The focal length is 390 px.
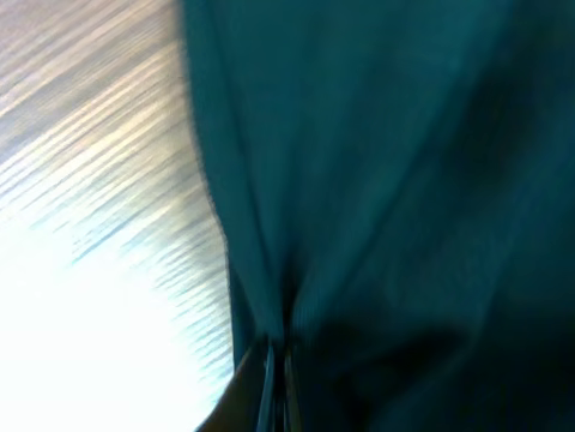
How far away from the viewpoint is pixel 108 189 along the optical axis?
114mm

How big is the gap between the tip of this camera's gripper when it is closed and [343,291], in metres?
0.024

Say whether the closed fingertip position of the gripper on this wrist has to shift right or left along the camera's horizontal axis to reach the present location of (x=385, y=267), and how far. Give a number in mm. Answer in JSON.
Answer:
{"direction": "right", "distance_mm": 28}

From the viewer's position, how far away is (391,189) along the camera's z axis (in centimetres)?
10.9

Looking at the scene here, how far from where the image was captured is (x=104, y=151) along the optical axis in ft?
0.379

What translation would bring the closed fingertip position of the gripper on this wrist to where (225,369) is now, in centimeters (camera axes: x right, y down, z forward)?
(-1.4, 0.6, 0.7)

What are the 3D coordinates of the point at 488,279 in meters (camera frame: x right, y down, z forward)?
(0.054, 0.017, 0.104)

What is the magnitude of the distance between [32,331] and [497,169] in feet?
0.454

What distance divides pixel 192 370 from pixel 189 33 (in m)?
0.099

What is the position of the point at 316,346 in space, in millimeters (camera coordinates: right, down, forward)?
(8, 34, 103)

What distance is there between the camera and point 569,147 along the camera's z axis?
4.19 inches

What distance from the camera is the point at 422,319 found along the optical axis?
10.3 centimetres

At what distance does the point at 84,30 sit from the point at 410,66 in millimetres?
103

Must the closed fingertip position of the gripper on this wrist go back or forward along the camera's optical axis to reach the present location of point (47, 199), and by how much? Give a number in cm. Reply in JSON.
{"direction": "forward", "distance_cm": 2.0}

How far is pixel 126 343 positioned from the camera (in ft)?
0.347

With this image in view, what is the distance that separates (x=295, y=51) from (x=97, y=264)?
0.279 ft

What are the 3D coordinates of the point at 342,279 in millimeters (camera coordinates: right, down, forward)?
(15, 17, 105)

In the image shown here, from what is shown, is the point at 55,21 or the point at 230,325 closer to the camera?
the point at 230,325

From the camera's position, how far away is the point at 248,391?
6.6cm

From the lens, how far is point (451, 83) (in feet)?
0.367

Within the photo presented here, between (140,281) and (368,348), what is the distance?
65 millimetres

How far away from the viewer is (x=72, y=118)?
0.389 feet
